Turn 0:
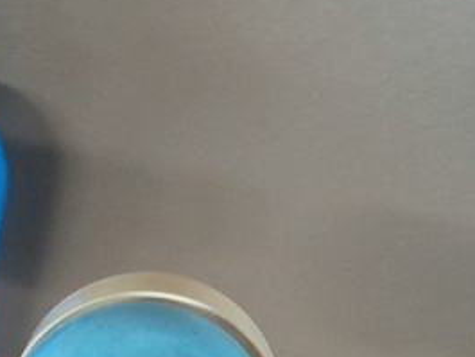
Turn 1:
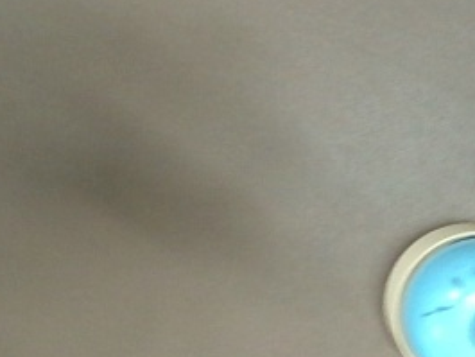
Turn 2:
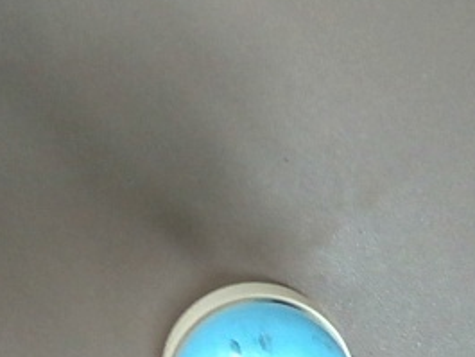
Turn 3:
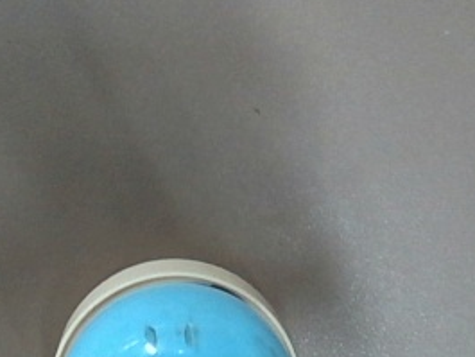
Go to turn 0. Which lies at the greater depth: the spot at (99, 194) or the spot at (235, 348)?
the spot at (99, 194)
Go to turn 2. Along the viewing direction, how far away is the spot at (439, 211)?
23.9 centimetres
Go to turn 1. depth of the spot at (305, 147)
27.8 centimetres
